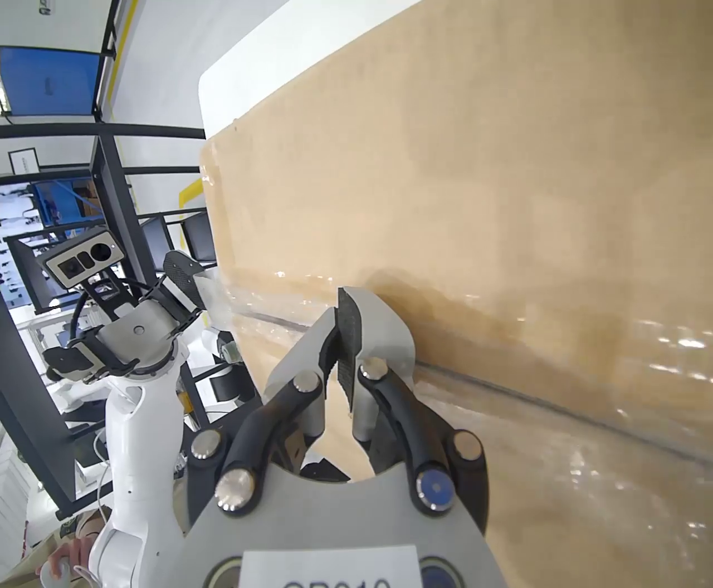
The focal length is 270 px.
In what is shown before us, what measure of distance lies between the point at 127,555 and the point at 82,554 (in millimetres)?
271

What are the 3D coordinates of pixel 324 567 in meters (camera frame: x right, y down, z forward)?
(-0.004, 0.045, 0.045)

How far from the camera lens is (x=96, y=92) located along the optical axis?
2.31 metres

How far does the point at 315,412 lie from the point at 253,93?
1.464 ft

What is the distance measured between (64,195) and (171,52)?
6.148ft

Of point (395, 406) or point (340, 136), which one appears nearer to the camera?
point (395, 406)

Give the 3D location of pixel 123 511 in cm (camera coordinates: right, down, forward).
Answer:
(-30.3, 28.4, 34.4)

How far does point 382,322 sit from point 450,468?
4.4cm

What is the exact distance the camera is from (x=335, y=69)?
96 mm

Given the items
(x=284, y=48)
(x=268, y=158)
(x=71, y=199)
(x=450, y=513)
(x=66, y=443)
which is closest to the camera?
(x=450, y=513)

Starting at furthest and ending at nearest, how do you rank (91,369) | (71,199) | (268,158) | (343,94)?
1. (71,199)
2. (91,369)
3. (268,158)
4. (343,94)

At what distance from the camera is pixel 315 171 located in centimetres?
12.0

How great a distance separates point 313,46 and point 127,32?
8.331 ft

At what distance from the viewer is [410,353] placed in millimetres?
95

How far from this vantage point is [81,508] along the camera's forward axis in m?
0.52

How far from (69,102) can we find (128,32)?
1.41 metres

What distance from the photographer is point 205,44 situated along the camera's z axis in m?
1.17

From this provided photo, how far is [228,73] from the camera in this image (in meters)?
0.38

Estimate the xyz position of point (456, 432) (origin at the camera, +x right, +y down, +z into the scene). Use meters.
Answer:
(0.028, 0.034, 0.069)

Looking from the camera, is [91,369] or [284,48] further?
[284,48]

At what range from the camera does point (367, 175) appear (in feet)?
0.34

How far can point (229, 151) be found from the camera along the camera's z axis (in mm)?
158

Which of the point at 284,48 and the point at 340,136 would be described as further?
the point at 284,48
